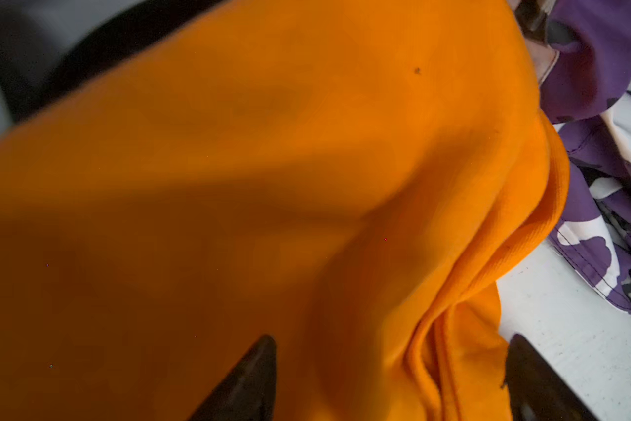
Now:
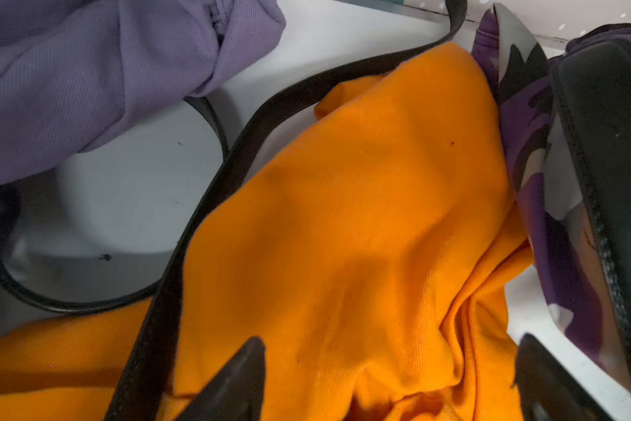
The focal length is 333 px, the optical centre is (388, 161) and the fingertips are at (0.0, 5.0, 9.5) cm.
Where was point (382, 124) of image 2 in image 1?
[273, 49]
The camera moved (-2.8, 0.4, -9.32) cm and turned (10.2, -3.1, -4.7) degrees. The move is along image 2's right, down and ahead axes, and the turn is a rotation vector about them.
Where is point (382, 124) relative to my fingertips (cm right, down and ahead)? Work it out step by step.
Same point in image 1: (273, 49)
Lens distortion: small
Corrected for the turn = (273, 49) rotated by (-10.2, 3.1, 4.7) degrees = (304, 105)
Shift in x = 304 - 382 = -78 px
Pixels from centre = 304 - 388 = -84 px
Depth = (focal length * move right - pixels from centre * move ahead) / shift = (333 * (-2.8) - (-84) * (-9.32)) / (-78) = (-932.4 - 782.88) / (-78) = -1715.28 / (-78) = 22.0 cm
Right of the camera ~ -0.4 cm
Down from the camera ~ -2.3 cm
From the fingertips = (right, down, depth) - fingertips = (-0.4, -2.3, 22.0) - (0.0, 5.0, 9.5) = (-0.4, -7.3, 12.5) cm
Is that point where the fingertips would close? no
